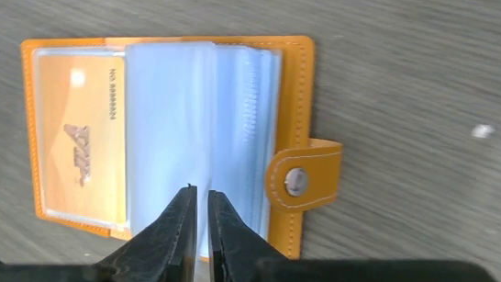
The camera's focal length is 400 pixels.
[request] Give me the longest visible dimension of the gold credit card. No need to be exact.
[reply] 9 cm.
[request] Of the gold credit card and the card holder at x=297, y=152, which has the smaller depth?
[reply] The card holder.
